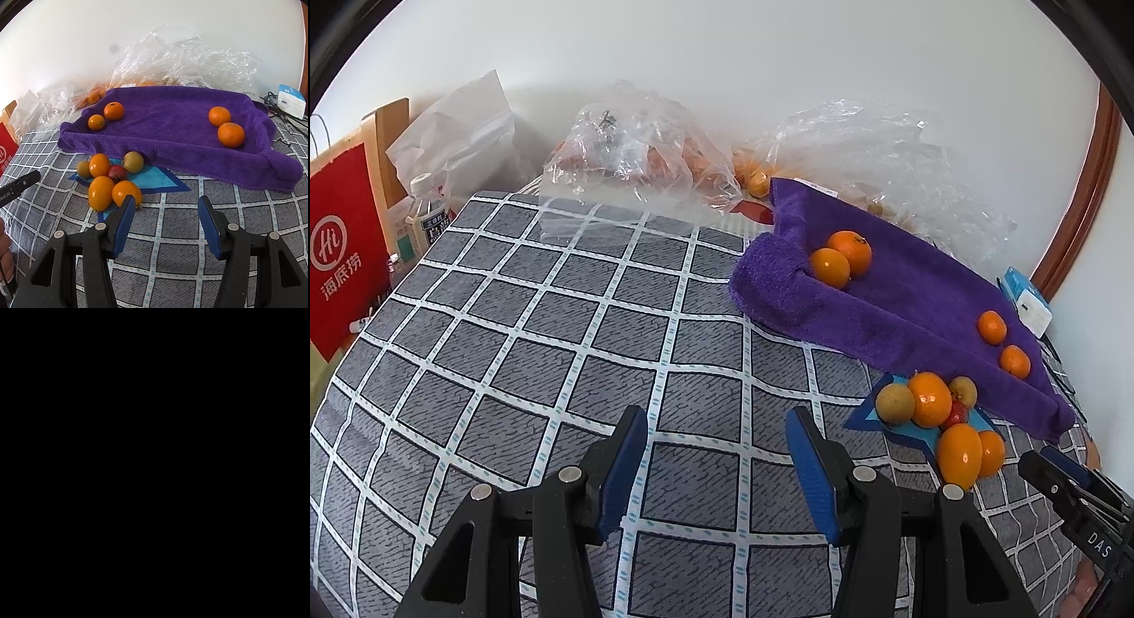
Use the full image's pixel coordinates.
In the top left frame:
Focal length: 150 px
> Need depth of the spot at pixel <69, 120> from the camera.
0.323 meters.
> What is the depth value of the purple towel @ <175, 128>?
0.241 meters.
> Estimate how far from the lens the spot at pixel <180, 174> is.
0.176 meters.
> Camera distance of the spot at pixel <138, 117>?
0.287 meters.
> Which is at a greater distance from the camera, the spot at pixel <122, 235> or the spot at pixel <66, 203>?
The spot at pixel <66, 203>.
